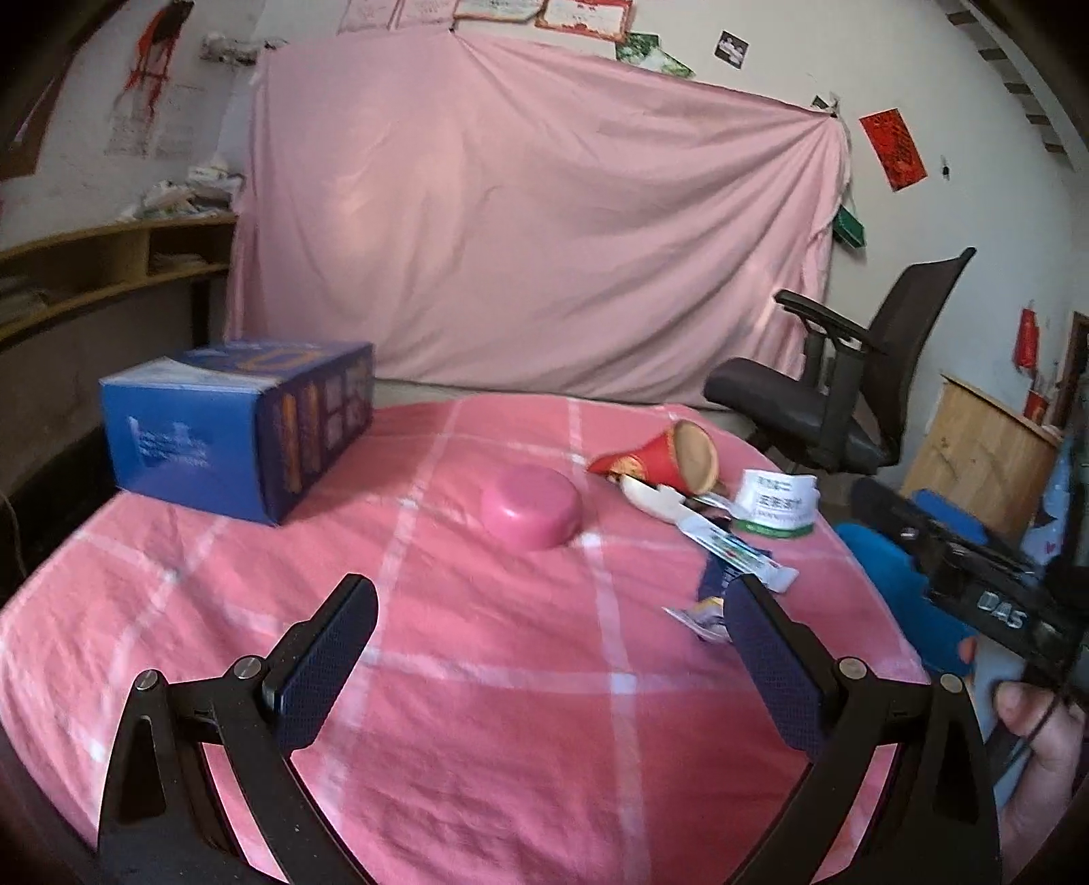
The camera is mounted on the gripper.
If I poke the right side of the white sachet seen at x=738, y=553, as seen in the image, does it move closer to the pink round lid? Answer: Yes.
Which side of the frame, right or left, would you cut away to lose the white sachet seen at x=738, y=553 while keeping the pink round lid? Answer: Right.
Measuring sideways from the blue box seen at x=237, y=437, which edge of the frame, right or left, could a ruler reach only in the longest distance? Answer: Right.
